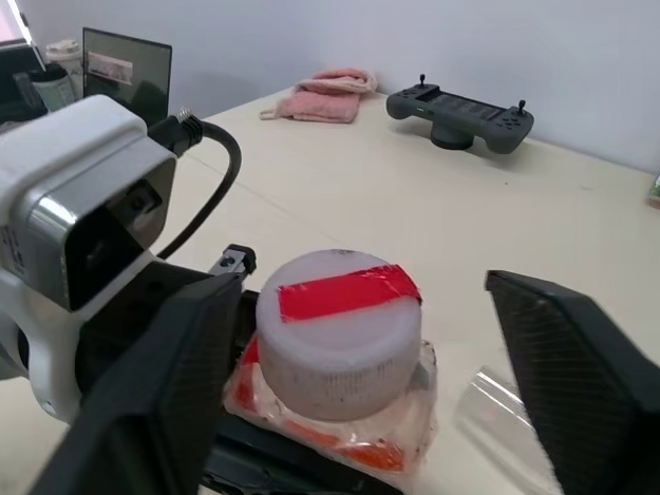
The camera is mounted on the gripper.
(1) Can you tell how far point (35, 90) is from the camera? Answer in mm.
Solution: Approximately 1029 millimeters.
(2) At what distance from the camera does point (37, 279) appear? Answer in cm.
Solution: Approximately 10.5 centimeters.
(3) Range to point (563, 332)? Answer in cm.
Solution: Approximately 7.2 centimeters.
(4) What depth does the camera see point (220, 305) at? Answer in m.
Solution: Approximately 0.084 meters.
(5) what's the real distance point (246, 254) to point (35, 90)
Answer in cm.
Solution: Approximately 119.4 centimeters.
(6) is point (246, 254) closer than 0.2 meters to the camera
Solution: Yes.
